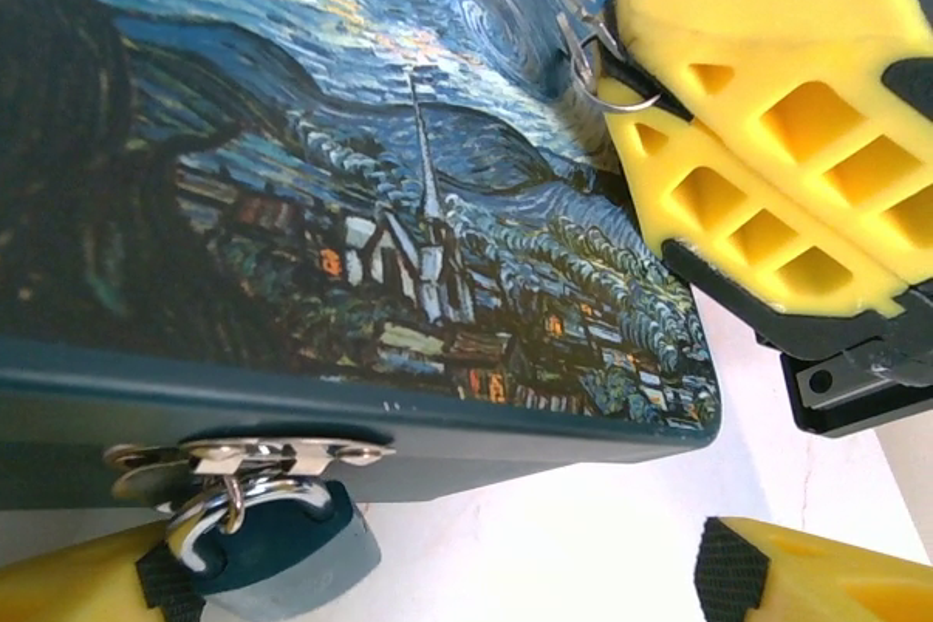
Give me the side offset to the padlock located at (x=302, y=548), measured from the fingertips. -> Left by 0.02 metres
